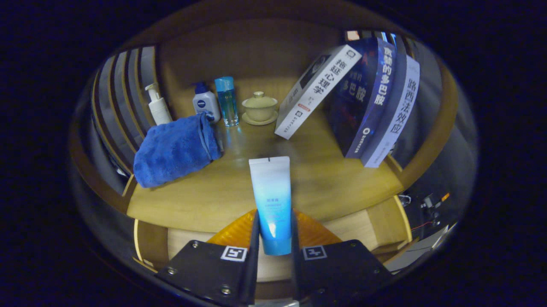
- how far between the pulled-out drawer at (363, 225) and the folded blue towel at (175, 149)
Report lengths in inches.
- approximately 16in
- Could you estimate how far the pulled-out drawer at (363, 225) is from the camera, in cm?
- approximately 24cm
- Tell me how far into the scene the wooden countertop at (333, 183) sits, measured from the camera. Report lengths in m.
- approximately 0.21m
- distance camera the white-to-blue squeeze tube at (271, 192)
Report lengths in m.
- approximately 0.12m
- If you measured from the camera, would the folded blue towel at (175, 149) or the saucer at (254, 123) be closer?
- the folded blue towel
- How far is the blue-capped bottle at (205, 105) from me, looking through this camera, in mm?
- approximately 295mm
